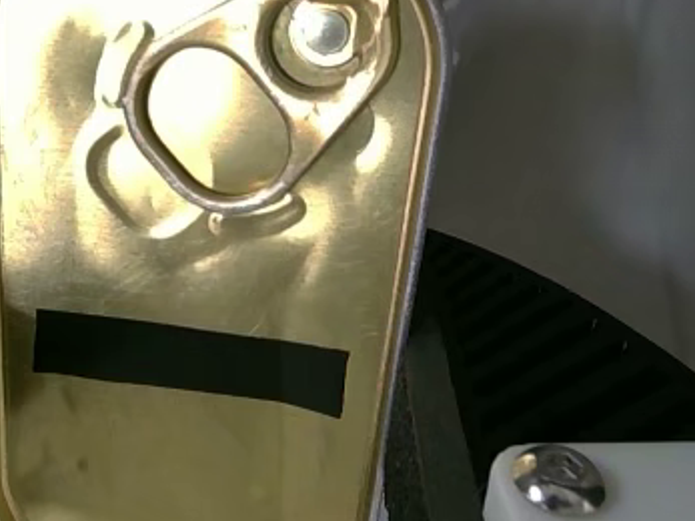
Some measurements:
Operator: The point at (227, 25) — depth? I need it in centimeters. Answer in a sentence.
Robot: The estimated depth of the point at (227, 25) from the camera is 8.4 cm.
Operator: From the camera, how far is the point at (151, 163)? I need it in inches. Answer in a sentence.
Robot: The point at (151, 163) sits 3.5 in from the camera.
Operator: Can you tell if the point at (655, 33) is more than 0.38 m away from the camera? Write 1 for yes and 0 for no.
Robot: 0
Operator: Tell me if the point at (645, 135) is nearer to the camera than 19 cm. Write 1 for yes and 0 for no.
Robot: 0
